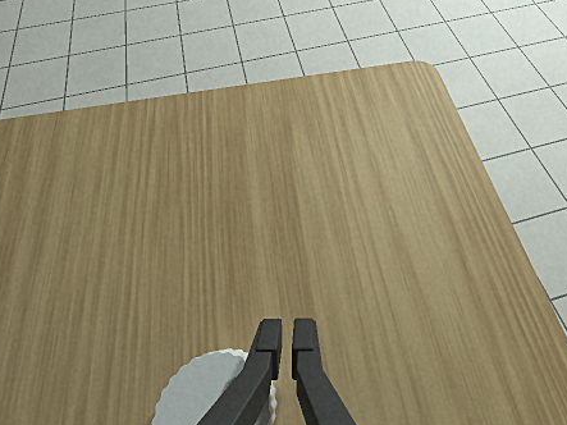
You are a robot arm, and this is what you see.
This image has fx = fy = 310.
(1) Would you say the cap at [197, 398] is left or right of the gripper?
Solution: left
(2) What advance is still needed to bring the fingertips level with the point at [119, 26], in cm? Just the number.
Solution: 17.2
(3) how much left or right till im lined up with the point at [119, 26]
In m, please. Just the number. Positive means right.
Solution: -0.156
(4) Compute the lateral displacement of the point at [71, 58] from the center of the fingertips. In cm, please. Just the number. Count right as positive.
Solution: -18.6
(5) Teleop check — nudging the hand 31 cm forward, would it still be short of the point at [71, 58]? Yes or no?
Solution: no
